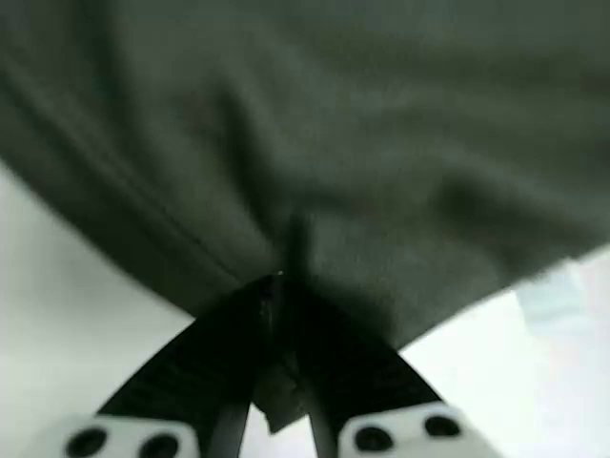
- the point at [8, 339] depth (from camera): 133 millimeters
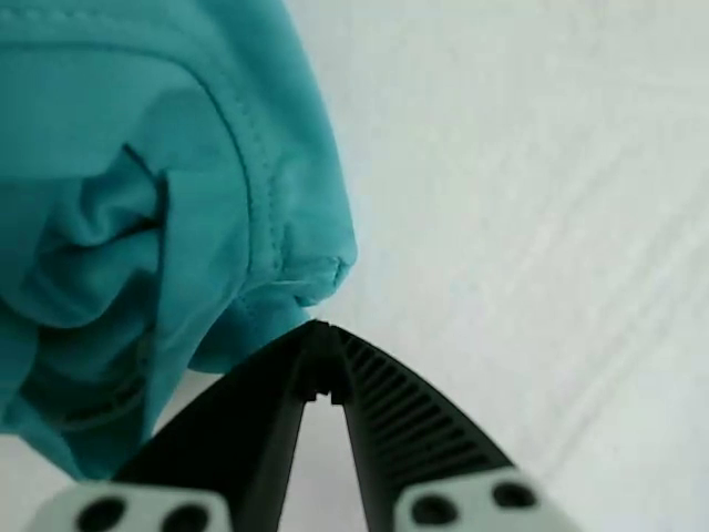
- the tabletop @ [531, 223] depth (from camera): 133 millimeters
